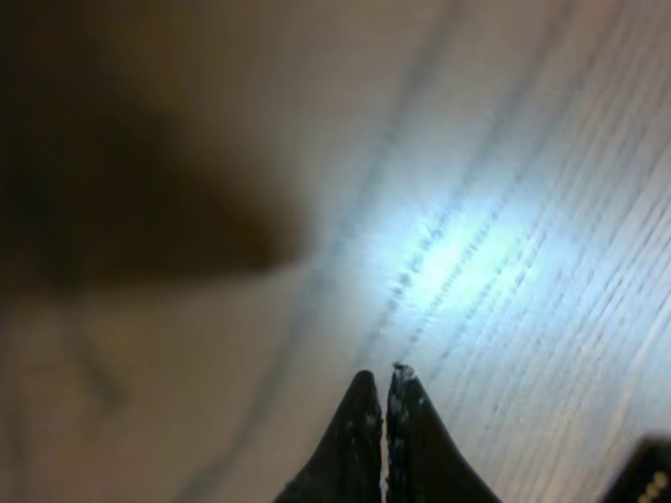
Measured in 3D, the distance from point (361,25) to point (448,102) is 0.029 metres.
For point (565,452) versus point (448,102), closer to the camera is point (448,102).
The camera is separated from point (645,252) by 0.143 metres.
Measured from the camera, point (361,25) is 0.106 metres away.
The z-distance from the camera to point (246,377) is 0.137 metres.
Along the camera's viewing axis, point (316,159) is 0.116 metres out.
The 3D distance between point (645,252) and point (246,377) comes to 0.135 metres.
